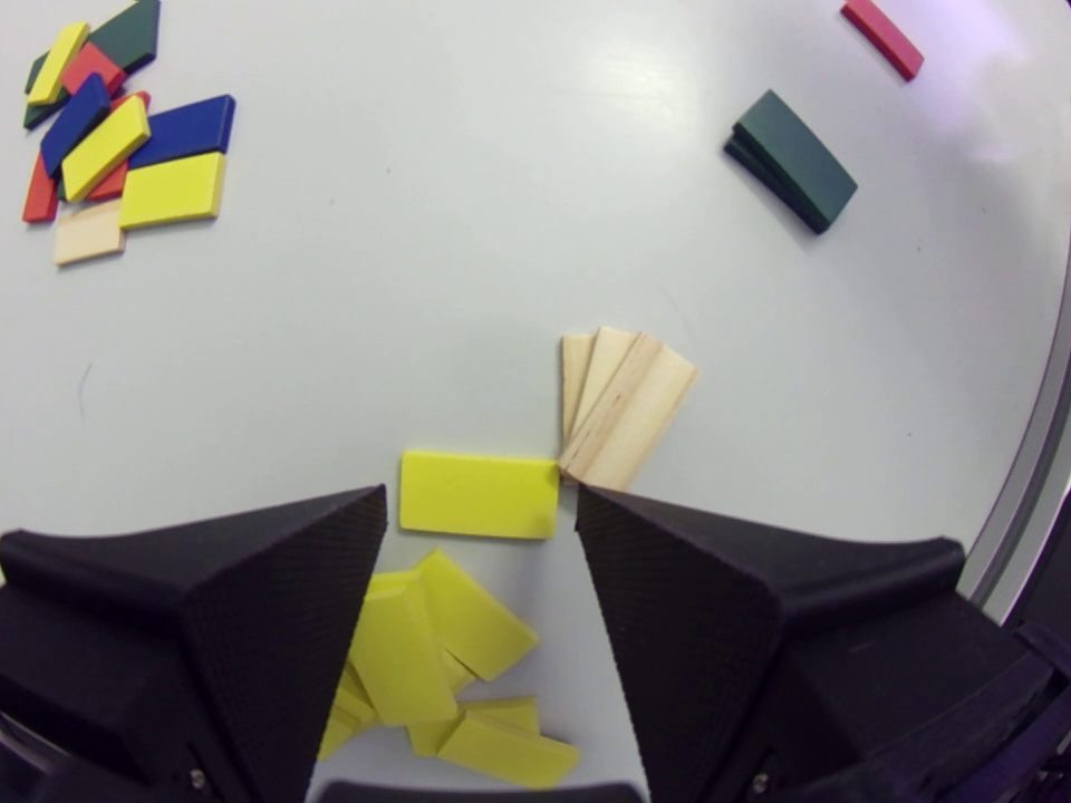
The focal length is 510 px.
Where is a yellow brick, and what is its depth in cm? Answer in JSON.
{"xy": [478, 495], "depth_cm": 13.2}
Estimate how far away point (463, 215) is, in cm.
13.7
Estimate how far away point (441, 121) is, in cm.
13.8
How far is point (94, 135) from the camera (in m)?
0.134
